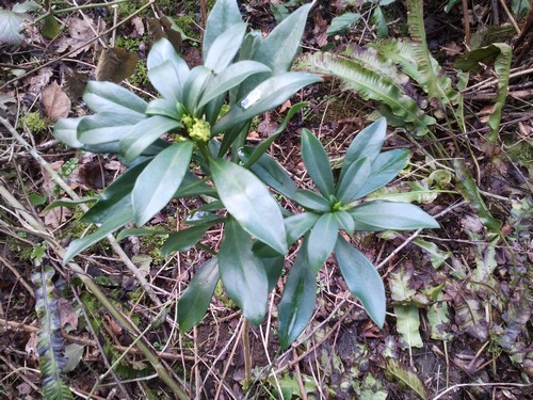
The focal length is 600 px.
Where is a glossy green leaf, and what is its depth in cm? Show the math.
Position in the image: (243, 273)
Endpoints: (228, 221), (258, 324)
Apparent size = sqrt((258 - 228)^2 + (324 - 221)^2) = 107 px
Physical size: about 8.3 cm
Depth = focal length * physical size / apparent size = 600 * 8.3 / 107 = 46.5 cm
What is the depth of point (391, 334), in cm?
66.1
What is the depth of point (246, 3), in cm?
85.1
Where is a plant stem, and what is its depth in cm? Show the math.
Position in the image: (246, 353)
Endpoints: (245, 319), (247, 385)
Apparent size = sqrt((247 - 245)^2 + (385 - 319)^2) = 66 px
Physical size: about 6.6 cm
Depth = focal length * physical size / apparent size = 600 * 6.6 / 66 = 60.0 cm
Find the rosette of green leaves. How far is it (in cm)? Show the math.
Position in the image: (337, 221)
Endpoints: (288, 345), (373, 123)
Apparent size = sqrt((373 - 288)^2 + (345 - 123)^2) = 238 px
Physical size: about 19.3 cm
Depth = focal length * physical size / apparent size = 600 * 19.3 / 238 = 48.7 cm
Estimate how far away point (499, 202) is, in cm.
70.2
